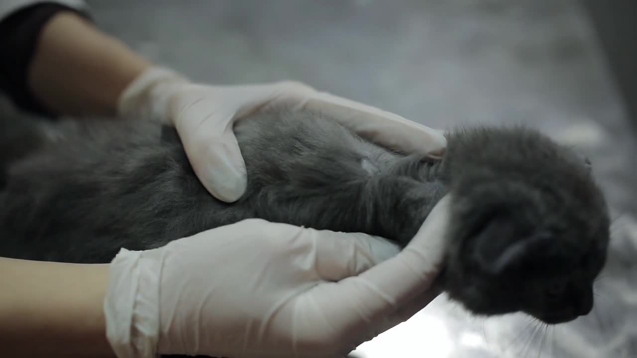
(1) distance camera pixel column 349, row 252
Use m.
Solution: 0.325m.
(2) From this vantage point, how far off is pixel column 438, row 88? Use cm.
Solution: 55.6cm.
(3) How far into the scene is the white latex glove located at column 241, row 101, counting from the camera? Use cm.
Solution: 38.1cm.
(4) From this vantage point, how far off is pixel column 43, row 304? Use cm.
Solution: 31.2cm.
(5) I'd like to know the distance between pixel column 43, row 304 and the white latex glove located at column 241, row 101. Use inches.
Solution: 6.1in.
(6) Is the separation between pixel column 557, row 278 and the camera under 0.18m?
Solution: No.
